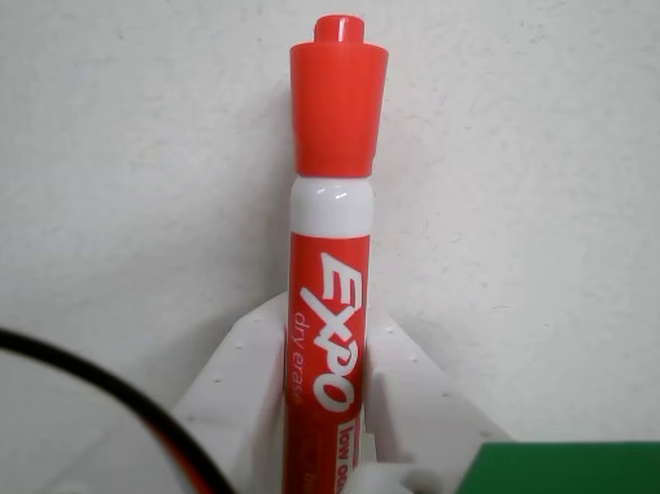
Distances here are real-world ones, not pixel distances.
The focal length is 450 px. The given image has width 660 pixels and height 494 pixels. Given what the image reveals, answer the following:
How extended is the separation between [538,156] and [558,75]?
1.8 cm

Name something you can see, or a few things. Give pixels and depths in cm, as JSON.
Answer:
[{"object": "red marker", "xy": [330, 296], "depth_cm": 10.1}]

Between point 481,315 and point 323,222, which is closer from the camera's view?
point 323,222

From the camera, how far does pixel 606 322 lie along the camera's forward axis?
0.12 meters

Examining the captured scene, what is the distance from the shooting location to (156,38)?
0.346 feet

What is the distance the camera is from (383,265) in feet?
0.40

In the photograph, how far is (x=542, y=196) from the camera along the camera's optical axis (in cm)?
11.3

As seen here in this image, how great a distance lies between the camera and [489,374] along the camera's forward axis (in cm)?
13.1

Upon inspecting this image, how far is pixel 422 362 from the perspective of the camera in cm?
10.5

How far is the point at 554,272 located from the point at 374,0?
0.267ft

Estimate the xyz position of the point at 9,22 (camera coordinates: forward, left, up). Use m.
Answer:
(0.106, 0.079, 0.055)

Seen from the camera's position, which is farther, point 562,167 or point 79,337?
point 79,337

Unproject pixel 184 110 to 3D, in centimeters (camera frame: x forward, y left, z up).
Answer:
(11.1, 3.6, 3.4)

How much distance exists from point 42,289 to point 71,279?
0.42 inches

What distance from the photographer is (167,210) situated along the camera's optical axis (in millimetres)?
120

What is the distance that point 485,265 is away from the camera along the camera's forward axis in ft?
0.40

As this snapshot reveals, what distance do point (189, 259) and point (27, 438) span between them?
9.2 cm

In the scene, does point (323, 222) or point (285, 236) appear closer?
point (323, 222)
